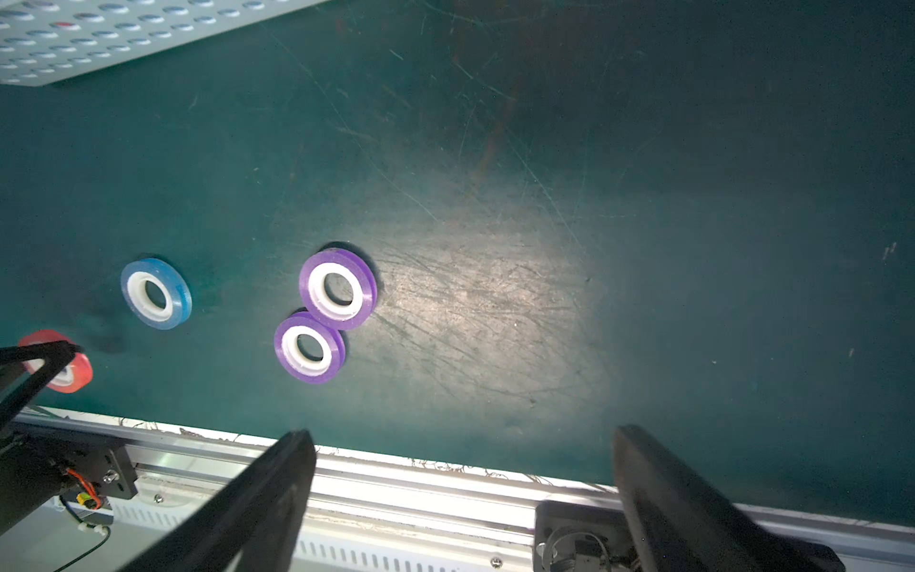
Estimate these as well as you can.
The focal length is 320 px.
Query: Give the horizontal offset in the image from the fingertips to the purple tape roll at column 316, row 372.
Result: left by 4.2 inches
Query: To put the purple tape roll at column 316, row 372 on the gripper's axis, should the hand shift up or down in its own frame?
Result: down
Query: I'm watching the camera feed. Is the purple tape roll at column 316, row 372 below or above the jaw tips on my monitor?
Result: above
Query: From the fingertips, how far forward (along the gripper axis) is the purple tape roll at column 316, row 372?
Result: about 4.9 inches
